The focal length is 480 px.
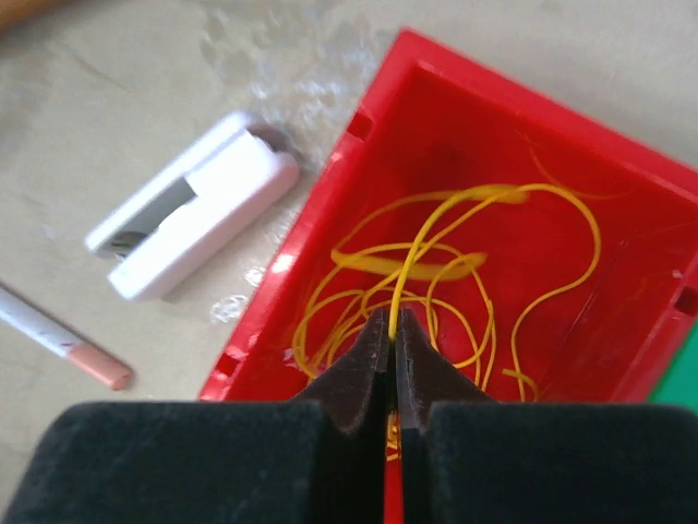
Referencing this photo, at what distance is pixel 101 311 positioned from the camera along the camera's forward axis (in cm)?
26.6

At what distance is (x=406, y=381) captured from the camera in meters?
0.087

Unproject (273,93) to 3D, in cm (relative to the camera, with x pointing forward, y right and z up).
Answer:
(24.6, -3.8, 8.5)

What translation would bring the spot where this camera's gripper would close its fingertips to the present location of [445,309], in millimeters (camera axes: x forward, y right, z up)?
(67, 31, -4)

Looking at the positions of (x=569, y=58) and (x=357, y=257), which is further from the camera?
(x=569, y=58)

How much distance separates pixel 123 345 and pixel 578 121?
0.242 metres

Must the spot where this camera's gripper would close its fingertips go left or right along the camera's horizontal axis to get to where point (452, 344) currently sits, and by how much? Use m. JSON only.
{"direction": "right", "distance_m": 0.034}

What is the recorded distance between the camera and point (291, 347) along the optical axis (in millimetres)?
186

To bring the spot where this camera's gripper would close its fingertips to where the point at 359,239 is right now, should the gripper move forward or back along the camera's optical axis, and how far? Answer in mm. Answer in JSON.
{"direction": "forward", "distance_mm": 40}

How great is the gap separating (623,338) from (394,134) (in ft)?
0.335

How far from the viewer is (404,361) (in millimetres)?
98

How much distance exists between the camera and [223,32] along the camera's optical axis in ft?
0.832

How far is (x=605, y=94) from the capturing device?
0.675 feet

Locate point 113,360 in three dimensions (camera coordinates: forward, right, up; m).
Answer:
(0.262, -0.124, -0.052)

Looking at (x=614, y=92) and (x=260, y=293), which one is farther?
(x=614, y=92)

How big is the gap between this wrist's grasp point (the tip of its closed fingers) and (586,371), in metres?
0.074

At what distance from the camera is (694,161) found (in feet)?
0.641

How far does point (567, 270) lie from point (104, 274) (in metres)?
0.237

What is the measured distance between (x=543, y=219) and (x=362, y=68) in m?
0.115

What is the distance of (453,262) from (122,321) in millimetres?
177

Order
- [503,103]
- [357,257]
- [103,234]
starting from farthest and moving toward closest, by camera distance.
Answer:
[103,234] → [357,257] → [503,103]

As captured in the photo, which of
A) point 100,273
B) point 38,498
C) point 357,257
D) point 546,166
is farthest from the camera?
point 100,273

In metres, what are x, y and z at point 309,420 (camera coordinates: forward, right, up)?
(0.034, -0.003, -0.011)

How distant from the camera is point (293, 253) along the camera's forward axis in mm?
156

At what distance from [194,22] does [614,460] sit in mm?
284

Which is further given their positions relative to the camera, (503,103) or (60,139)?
(60,139)

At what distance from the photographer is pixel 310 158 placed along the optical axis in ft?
0.785
